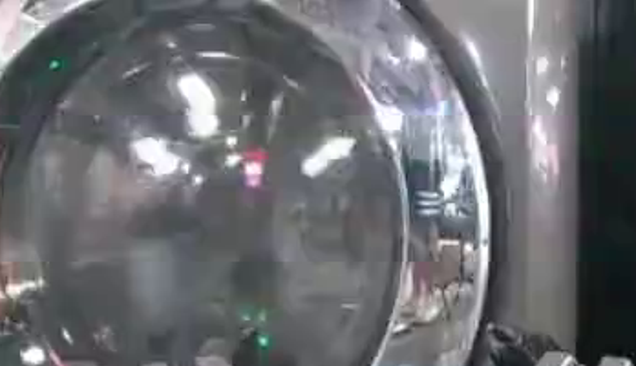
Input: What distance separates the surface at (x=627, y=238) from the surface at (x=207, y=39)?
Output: 44.0 cm or so.
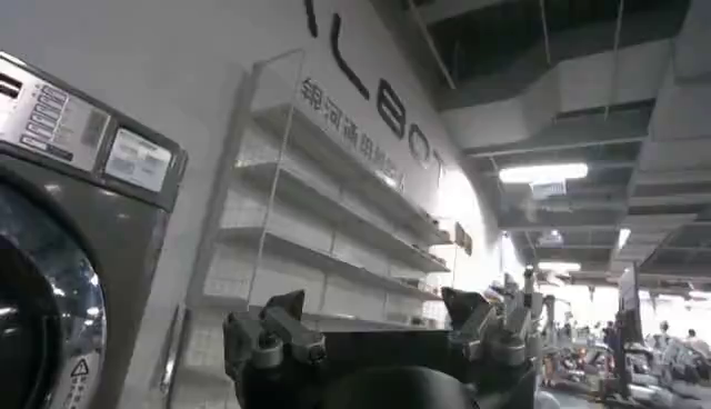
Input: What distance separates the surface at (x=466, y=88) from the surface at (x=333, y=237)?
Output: 318.1 cm or so.
